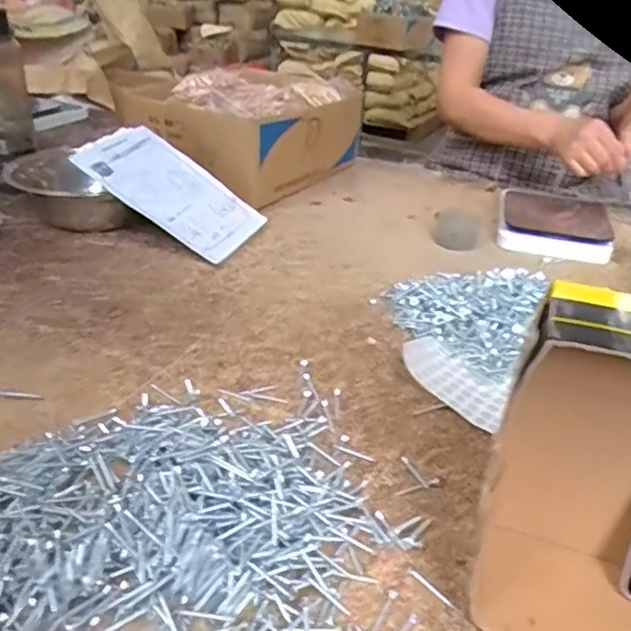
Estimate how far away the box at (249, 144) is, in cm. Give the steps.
Edge pixels: (115, 111), (359, 131)
Actual span ≈ 39.4 cm
Apparent span = √((359 - 115)² + (131 - 111)²) = 245 px
Focal length ≈ 610 px
Depth = focal length · actual span / apparent span = 610 · 39.4 / 245 = 98.1 cm
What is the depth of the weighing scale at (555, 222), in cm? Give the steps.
Edge pixels: (499, 217), (614, 236)
Actual span ≈ 16.9 cm
Apparent span = √((614 - 499)² + (236 - 217)²) = 117 px
Depth = focal length · actual span / apparent span = 610 · 16.9 / 117 = 88.1 cm
